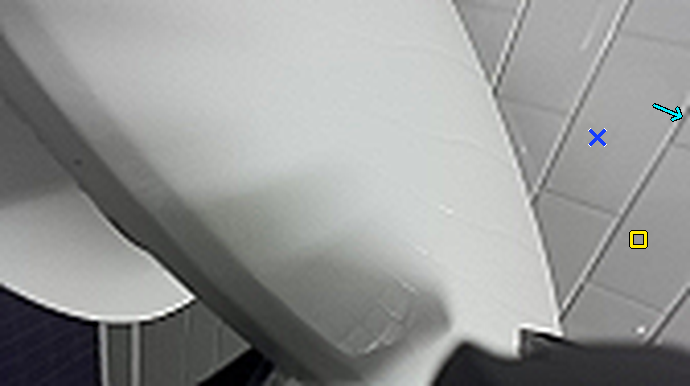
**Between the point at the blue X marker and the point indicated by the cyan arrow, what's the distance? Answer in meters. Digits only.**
0.063

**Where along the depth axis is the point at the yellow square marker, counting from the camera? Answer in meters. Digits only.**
0.362

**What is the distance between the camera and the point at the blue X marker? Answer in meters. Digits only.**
0.358

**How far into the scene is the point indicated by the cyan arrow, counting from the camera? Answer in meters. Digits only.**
0.328

